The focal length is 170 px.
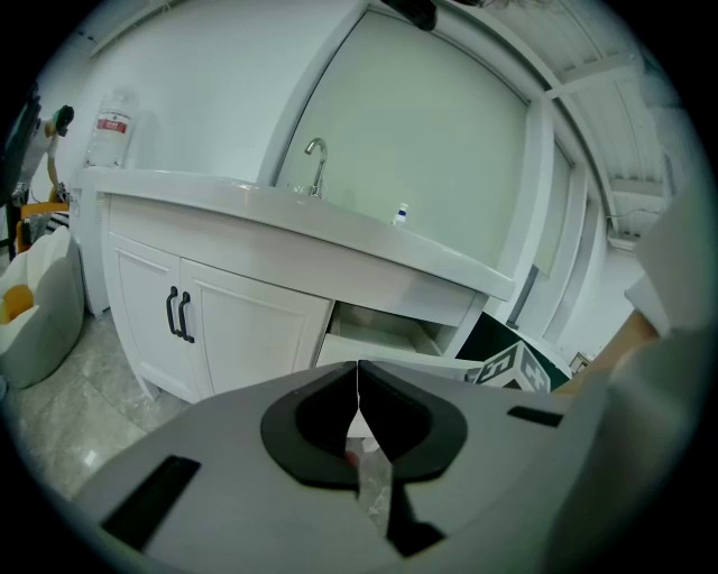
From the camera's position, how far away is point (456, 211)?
33.99 inches

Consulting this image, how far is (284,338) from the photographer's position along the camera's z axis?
293 mm

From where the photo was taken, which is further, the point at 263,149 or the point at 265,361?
the point at 263,149

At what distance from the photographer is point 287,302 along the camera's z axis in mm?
271

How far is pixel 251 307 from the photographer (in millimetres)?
266

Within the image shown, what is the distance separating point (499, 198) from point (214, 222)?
1.439 meters

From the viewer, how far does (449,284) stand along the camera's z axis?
29.8 centimetres

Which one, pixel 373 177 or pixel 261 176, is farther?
pixel 373 177

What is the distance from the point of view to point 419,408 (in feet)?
0.185

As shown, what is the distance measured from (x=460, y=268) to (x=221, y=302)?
414 millimetres

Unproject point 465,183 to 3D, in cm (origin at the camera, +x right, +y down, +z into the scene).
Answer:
(63.4, -60.0, 81.5)

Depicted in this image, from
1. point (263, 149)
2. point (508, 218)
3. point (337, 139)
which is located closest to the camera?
point (263, 149)

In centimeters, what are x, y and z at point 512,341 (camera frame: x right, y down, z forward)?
(40.3, 14.9, 33.9)

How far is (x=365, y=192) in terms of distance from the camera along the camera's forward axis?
0.774 m

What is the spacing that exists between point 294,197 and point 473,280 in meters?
0.305

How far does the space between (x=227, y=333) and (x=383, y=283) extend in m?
0.313

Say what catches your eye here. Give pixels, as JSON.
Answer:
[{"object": "open drawer", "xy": [383, 335]}]

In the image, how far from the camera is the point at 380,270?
0.273 m
